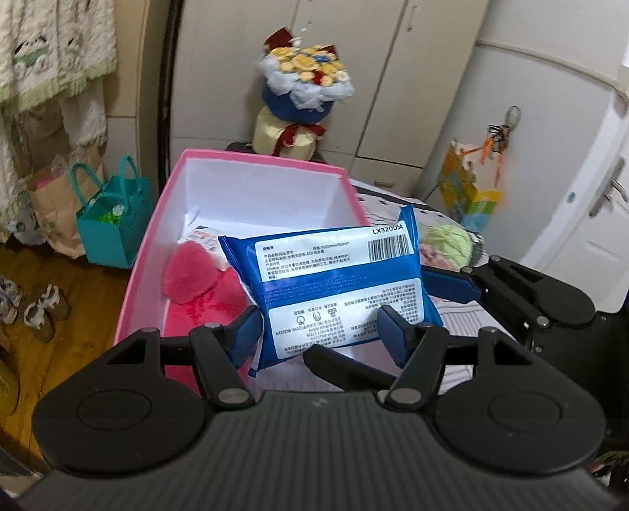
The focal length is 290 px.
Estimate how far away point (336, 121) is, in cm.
103.0
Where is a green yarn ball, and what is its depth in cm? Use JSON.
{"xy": [448, 239], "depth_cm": 41.6}
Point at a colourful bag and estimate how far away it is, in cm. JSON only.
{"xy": [467, 188], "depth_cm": 82.7}
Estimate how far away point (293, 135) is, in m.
0.807
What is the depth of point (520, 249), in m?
0.738
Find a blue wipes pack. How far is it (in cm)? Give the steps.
Pixel: (334, 283)
Endpoints: (319, 229), (345, 347)
Apparent span = sqrt((345 - 319)^2 + (347 - 229)^2) = 121 px
Physical span: about 6.7 cm
Distance from the camera = focal length * physical span / apparent span = 290 * 6.7 / 121 = 16.1 cm
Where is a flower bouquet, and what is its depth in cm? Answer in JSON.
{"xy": [302, 86], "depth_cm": 65.1}
